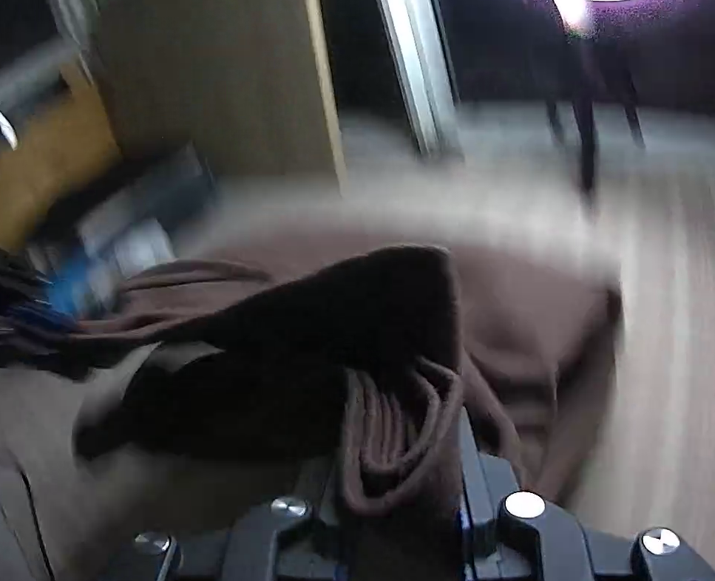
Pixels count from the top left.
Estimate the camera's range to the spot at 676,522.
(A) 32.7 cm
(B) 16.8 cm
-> (B)
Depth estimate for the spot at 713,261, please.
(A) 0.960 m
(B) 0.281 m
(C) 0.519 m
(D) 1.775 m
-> (B)
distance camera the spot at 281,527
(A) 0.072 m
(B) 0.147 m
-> (A)
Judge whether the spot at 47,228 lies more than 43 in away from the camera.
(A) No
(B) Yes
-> (A)
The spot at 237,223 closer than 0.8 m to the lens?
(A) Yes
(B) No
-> (A)
